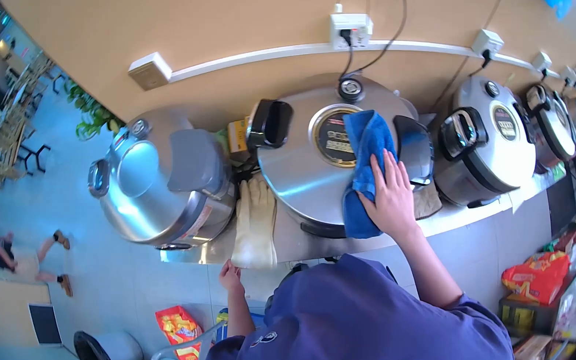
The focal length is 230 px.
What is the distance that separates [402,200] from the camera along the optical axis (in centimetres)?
39.2

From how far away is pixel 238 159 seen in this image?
0.805 meters

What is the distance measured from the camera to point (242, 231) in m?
0.753

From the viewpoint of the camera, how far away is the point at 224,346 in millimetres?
336

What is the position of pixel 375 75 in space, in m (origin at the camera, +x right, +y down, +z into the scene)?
(0.277, -0.323, 0.621)

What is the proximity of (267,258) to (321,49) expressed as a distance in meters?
0.653

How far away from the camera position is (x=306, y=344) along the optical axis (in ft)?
0.704

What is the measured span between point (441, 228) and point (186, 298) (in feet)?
6.067

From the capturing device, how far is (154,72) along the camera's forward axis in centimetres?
42.2

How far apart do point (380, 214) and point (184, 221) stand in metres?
0.435

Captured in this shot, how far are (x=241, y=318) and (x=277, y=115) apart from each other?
0.548 meters

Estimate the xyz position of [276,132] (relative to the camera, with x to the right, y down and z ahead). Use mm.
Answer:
(-29, -118, 555)

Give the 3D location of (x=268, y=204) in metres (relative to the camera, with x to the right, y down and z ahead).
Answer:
(-0.068, 0.087, 0.786)

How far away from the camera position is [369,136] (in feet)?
1.510

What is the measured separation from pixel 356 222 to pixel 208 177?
34.0 centimetres

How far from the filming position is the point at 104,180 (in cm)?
52.1

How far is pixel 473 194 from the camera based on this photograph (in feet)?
2.093
